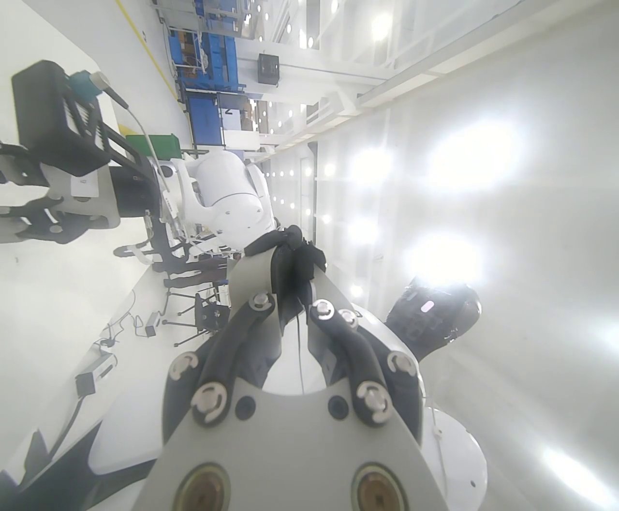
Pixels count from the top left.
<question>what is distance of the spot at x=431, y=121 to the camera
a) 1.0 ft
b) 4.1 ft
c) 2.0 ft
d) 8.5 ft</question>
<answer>d)</answer>
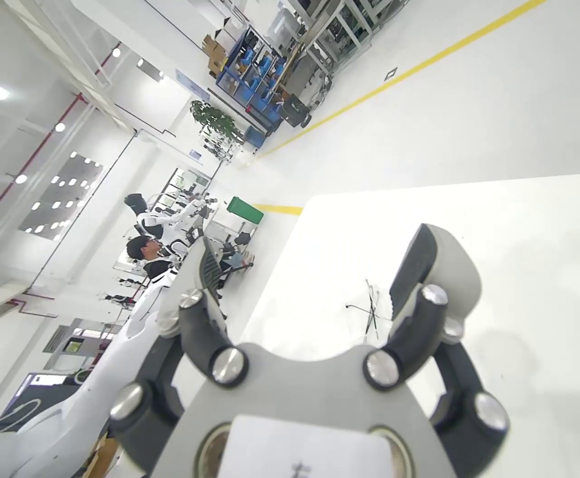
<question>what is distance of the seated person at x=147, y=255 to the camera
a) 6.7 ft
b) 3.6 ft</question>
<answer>a)</answer>
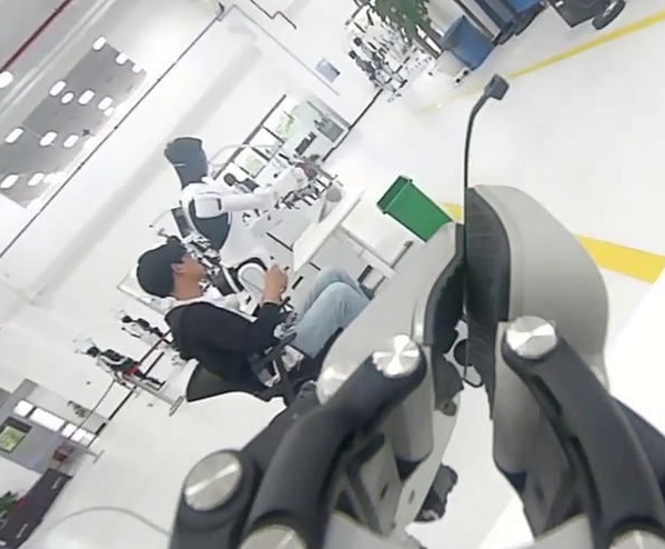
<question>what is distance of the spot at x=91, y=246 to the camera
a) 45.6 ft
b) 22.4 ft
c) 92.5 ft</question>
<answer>b)</answer>
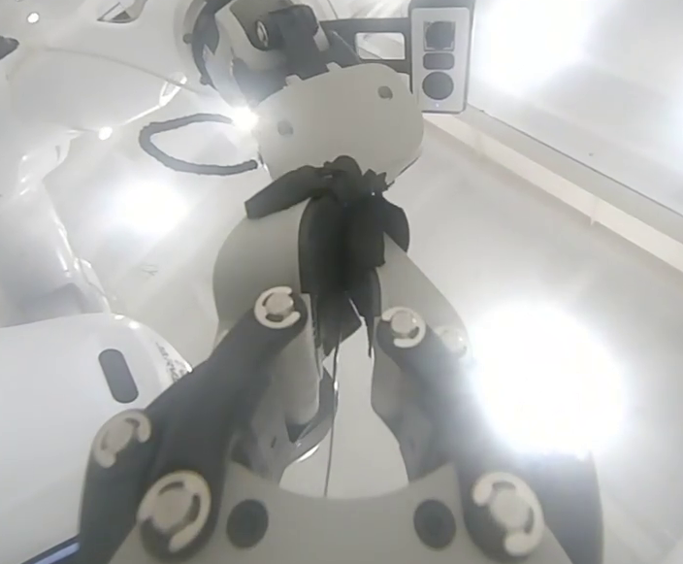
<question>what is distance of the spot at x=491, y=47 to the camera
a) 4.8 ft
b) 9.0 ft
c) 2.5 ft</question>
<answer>b)</answer>
